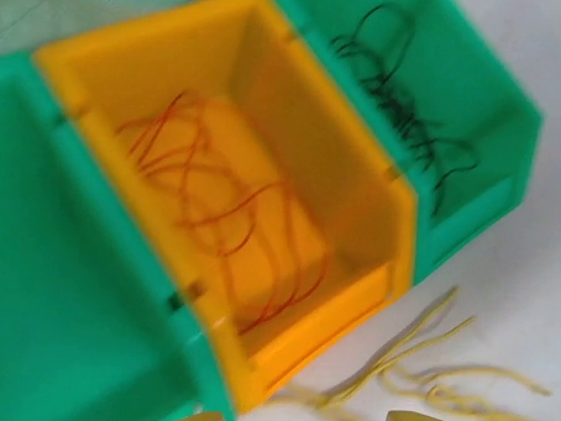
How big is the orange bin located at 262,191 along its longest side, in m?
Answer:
Roughly 0.178 meters.
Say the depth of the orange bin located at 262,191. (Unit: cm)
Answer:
Looks like 29.8 centimeters.
